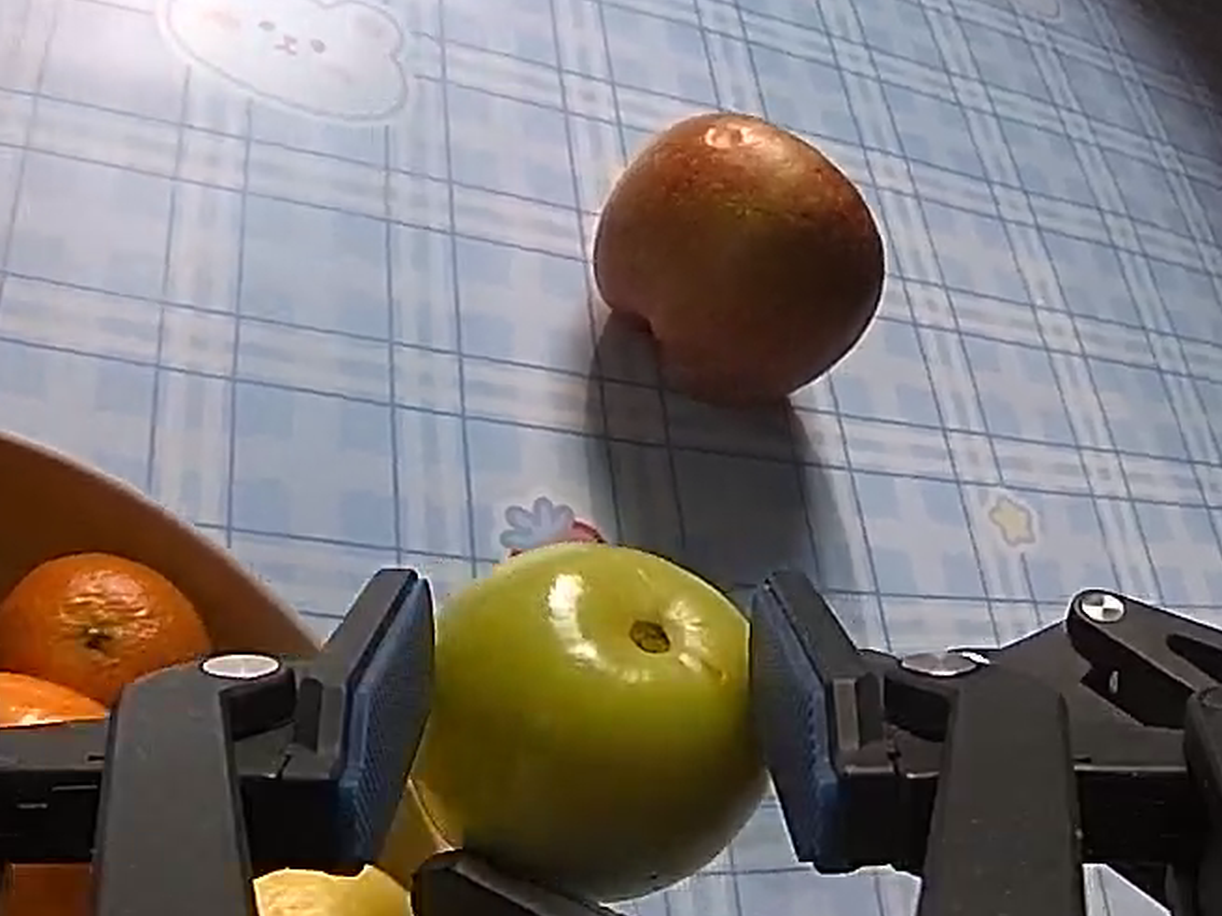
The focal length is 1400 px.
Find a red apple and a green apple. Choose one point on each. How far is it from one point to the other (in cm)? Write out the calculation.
Red apple: pixel (741, 245), depth ≈ 29.3 cm
Green apple: pixel (586, 750), depth ≈ 14.2 cm
Offset in the image plane ≈ 6.6 cm
Depth offset = 29.3 − 14.2 = 15.1 cm
Total distance = √(offset in the image plane² + depth offset²) = √(6.6² + 15.1²) = 16.5 cm
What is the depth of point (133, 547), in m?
0.22
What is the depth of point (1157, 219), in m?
0.47
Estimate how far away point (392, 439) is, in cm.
28.5
